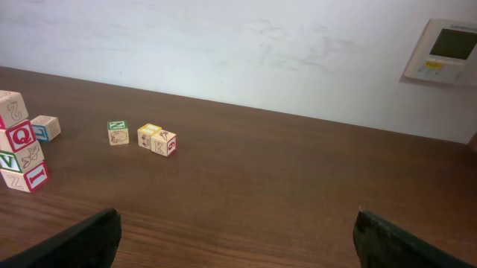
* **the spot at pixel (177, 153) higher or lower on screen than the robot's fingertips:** higher
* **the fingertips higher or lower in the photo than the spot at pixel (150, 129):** lower
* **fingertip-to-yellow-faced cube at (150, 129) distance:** 35.0 cm
